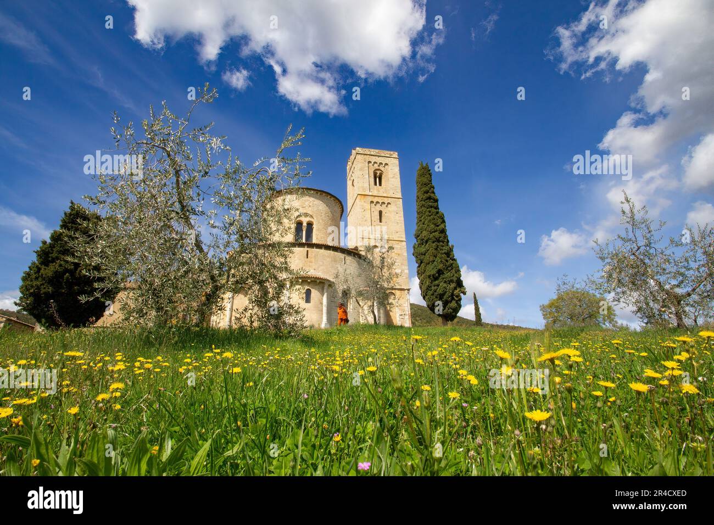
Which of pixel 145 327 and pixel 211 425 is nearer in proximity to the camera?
pixel 211 425

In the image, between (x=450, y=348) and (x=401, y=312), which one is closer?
(x=450, y=348)

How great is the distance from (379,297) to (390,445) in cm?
2863

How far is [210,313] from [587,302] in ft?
152

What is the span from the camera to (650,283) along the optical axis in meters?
16.1

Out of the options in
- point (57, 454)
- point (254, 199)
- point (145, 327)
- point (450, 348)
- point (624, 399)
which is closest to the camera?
point (57, 454)

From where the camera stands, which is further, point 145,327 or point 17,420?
point 145,327

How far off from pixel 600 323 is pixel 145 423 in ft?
81.5

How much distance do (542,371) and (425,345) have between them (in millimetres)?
4806

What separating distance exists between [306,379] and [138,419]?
133 centimetres

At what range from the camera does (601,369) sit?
142 inches

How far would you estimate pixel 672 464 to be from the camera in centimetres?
131

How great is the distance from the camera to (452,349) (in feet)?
17.6

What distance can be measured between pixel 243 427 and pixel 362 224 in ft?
134

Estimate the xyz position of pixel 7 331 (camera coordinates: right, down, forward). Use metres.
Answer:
(-10.19, 2.01, 9.11)

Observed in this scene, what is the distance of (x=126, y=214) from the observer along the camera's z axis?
9305 mm

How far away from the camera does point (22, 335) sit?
28.8 feet

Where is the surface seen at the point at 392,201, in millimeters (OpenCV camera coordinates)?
(5031, -8564, 43625)

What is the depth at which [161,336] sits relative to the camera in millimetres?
8102

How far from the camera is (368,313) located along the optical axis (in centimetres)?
3209

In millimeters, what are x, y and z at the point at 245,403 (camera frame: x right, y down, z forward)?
(-817, 1033, 2279)

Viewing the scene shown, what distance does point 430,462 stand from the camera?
1.28m

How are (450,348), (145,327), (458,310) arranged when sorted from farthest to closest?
(458,310)
(145,327)
(450,348)
